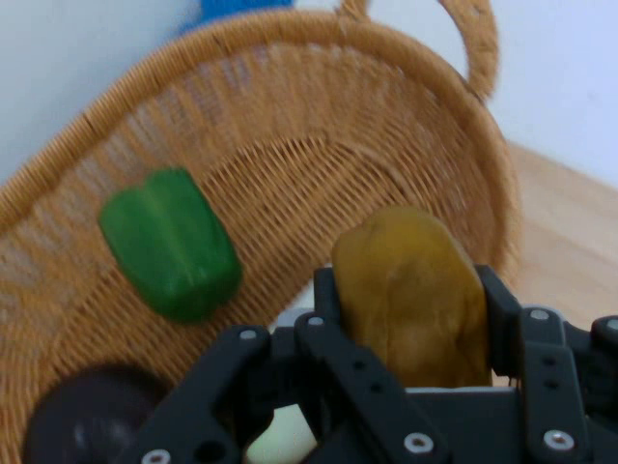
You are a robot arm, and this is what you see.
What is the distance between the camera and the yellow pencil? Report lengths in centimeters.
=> This image doesn't seem to have a yellow pencil in it.
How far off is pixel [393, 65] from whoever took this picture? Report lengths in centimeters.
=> The depth is 35.6 cm.
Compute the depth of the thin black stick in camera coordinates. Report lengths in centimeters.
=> I can't see the thin black stick here.
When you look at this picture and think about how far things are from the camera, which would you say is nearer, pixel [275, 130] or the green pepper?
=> The green pepper is in front.
